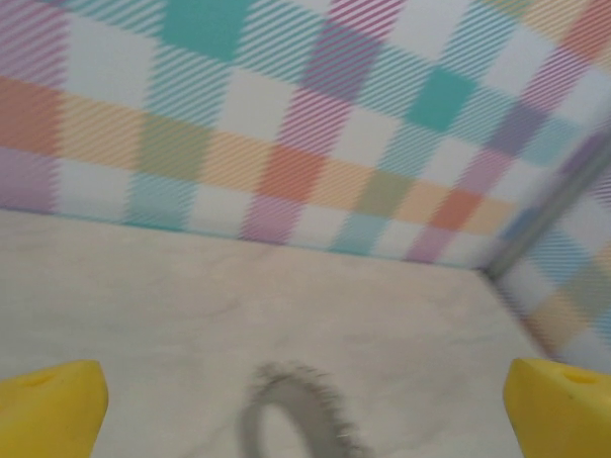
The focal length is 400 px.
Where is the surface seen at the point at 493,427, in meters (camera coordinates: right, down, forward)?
(0.259, 0.274, 0.544)

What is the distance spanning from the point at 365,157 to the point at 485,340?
0.38 meters

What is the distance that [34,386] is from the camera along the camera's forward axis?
7.7 centimetres

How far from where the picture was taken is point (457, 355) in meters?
0.63

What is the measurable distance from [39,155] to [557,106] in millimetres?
781

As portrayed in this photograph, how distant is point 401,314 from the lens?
0.65 meters

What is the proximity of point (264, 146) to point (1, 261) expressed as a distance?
1.135 ft

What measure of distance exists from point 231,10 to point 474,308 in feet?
2.14

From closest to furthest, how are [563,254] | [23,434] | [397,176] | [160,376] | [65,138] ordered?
1. [23,434]
2. [160,376]
3. [65,138]
4. [397,176]
5. [563,254]

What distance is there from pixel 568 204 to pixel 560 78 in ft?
0.92

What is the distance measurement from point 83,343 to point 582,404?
44.5cm

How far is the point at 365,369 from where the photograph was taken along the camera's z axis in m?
0.53

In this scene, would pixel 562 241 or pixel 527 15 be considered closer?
pixel 527 15

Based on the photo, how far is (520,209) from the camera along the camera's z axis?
822 mm

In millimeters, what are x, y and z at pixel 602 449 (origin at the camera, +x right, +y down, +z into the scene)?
(49, 37, 66)

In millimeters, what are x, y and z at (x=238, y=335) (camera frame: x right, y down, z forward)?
(-84, 132, 493)

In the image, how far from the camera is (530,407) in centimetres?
8.5

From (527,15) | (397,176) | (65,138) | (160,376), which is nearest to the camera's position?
(160,376)

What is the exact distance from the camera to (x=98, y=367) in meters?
0.09

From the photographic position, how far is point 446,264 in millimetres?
875

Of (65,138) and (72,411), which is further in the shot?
(65,138)

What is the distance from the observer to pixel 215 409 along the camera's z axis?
408 millimetres

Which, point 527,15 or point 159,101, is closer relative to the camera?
point 159,101
